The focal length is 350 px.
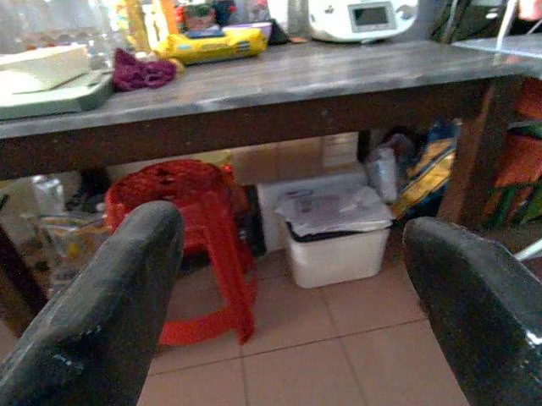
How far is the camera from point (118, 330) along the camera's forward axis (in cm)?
6.1

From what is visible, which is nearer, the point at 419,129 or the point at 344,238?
the point at 344,238

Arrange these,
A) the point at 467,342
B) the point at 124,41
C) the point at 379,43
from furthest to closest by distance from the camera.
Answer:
the point at 124,41 > the point at 379,43 > the point at 467,342

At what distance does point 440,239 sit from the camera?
8.4 cm

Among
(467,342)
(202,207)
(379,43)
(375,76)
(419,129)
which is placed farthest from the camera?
(419,129)

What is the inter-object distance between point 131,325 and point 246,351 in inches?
38.98

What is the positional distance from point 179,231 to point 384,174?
43.87 inches

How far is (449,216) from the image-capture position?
831 millimetres

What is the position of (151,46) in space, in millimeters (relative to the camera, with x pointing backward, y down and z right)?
(-1014, -465, -357)

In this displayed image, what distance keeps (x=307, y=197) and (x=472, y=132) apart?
0.530 metres

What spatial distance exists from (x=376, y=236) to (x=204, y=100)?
2.289 ft

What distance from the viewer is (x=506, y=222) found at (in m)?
1.268

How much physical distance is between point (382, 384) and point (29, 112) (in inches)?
37.06

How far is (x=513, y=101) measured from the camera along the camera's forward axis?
2.123ft

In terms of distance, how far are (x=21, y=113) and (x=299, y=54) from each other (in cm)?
60.2

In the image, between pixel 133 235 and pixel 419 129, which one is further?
pixel 419 129

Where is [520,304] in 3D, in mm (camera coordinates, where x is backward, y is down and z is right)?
(-60, 18, 43)

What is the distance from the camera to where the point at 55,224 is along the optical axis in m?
1.002

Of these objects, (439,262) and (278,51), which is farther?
(278,51)

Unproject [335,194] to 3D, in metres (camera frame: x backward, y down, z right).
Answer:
(-1.118, -0.029, 0.203)

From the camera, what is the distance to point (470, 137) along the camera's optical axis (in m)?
0.710

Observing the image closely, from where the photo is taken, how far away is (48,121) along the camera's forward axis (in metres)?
0.527

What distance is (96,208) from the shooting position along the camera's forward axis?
3.652 feet
